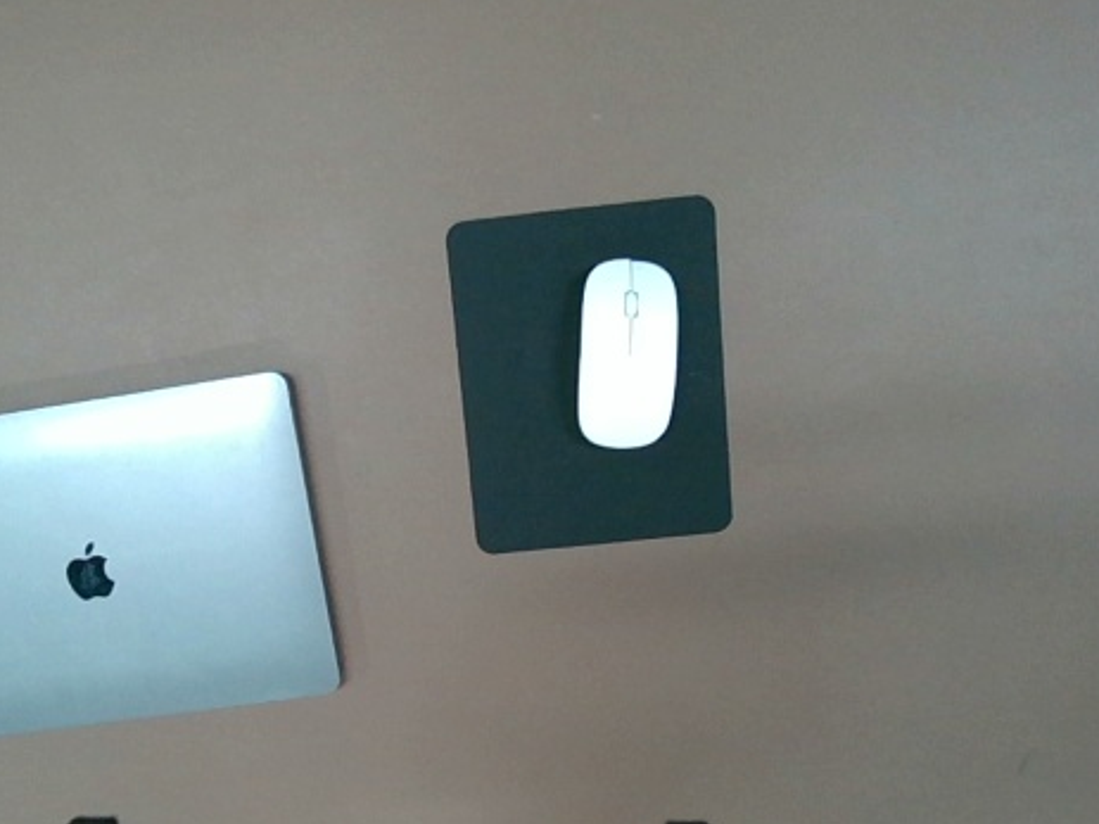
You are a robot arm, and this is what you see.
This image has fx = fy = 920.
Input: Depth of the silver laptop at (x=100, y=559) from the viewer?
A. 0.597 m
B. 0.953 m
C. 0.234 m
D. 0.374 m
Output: A
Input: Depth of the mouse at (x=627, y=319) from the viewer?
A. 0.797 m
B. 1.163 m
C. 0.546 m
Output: C
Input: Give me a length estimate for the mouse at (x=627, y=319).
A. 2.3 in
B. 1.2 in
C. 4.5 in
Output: C
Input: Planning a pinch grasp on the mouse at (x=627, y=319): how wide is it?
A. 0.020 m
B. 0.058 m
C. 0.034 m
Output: B
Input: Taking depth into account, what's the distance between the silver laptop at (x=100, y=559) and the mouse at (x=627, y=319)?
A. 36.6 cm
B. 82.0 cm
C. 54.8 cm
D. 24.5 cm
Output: A
